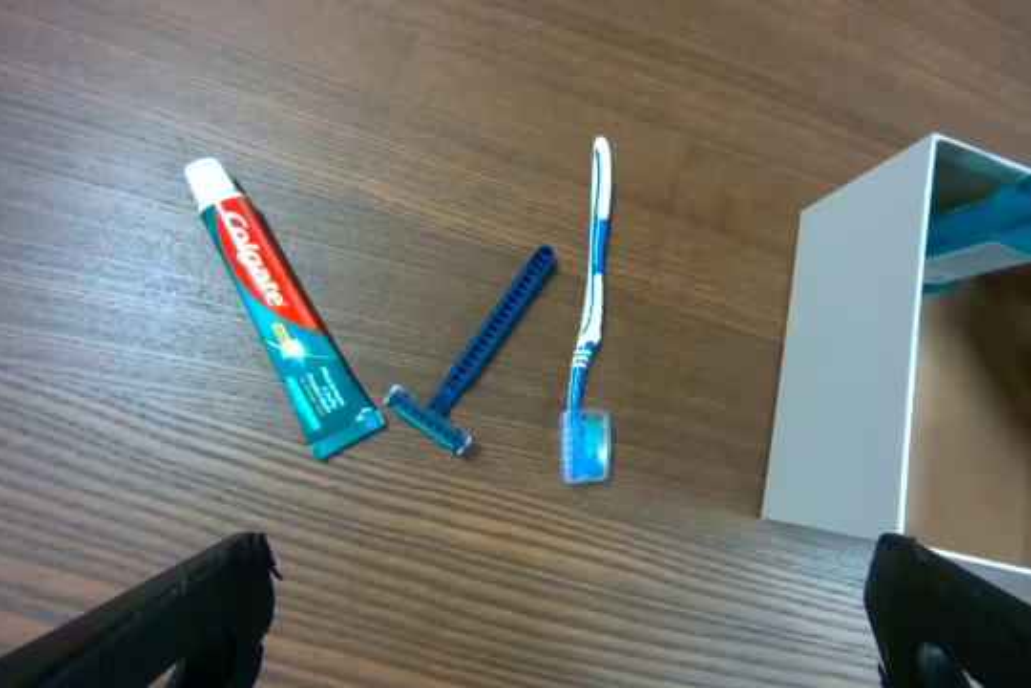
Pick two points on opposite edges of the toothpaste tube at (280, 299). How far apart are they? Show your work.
Actual span: about 14.4 cm
Opposite edges: (211, 160), (352, 442)
Span in the image = sqrt((352 - 211)^2 + (442 - 160)^2) = 315 px
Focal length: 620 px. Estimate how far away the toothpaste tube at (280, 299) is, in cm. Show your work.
Distance = focal length * actual span / span in the image = 620 * 14.4 / 315 = 28.3 cm
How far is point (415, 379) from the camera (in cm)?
30.3
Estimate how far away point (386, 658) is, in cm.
28.0
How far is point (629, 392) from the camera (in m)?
0.33
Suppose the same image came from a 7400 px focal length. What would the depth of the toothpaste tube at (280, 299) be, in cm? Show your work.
Distance = focal length * actual span / span in the image = 7400 * 14.4 / 315 = 338.3 cm
